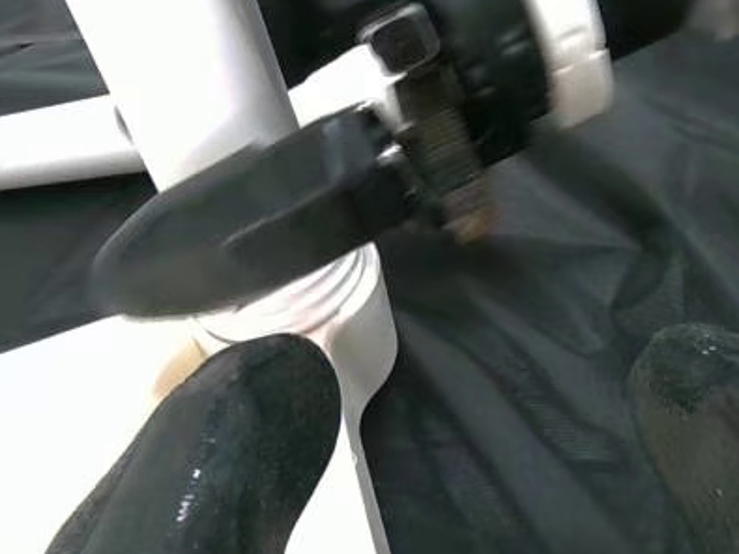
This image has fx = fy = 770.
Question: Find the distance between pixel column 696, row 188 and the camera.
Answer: Around 254 millimetres.

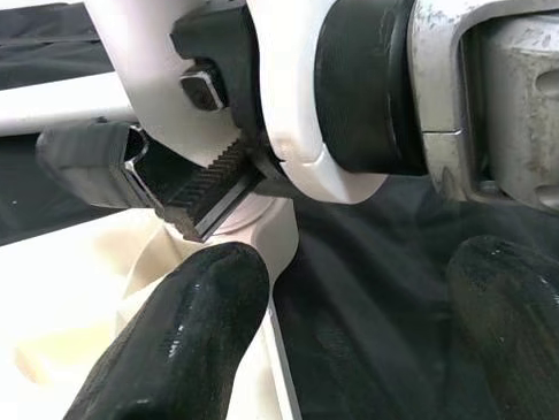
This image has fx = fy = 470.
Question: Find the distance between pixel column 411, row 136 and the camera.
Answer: Around 92 millimetres.

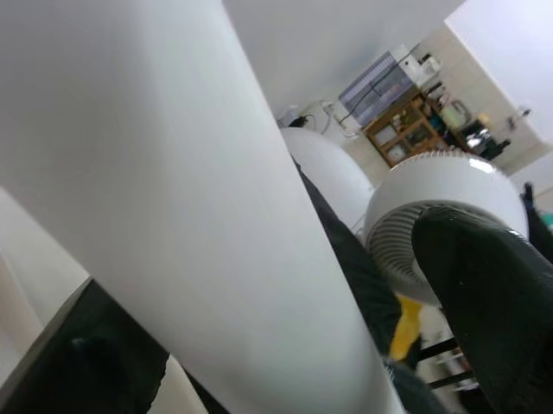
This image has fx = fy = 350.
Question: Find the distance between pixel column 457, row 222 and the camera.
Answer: Around 79 millimetres.

